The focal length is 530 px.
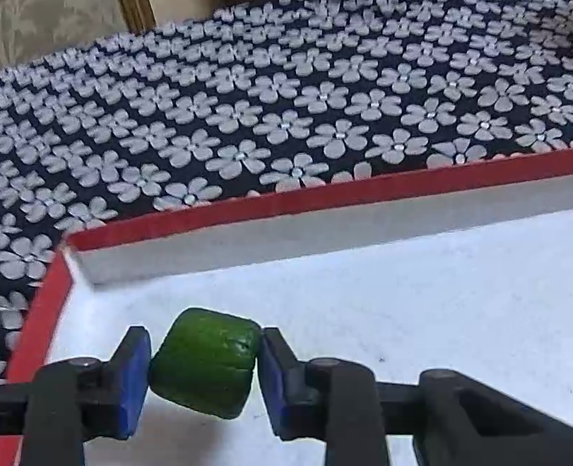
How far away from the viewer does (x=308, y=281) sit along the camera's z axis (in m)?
0.229

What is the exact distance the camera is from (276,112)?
0.348 m

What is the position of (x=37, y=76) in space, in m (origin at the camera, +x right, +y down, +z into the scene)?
(-0.251, -0.161, 0.478)

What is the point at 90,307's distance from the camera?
0.753 feet

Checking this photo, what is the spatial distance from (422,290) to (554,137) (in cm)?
14.9

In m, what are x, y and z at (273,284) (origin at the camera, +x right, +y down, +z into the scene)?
(-0.006, 0.022, 0.230)

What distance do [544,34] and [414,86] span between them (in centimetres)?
16.1

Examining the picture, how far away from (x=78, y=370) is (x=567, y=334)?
18.4 centimetres

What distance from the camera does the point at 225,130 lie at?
33.9 centimetres

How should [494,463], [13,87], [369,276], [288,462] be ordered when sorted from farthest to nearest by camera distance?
[13,87] > [369,276] > [288,462] > [494,463]

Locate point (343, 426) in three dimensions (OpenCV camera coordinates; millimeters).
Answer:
(10, 30, 79)

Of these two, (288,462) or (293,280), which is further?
(293,280)

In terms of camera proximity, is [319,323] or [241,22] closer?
[319,323]

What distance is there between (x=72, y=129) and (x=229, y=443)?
28.8cm

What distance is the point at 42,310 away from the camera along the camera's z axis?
0.198 meters

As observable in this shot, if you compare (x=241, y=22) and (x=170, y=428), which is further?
(x=241, y=22)

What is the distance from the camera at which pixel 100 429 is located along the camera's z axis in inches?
3.53

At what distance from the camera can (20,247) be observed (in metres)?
0.275

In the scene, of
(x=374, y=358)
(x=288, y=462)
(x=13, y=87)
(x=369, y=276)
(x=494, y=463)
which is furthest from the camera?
(x=13, y=87)

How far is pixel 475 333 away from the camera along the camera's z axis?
0.200m

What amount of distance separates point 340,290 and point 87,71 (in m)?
0.357

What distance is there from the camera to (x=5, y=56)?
2.495ft

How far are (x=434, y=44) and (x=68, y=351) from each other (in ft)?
1.147
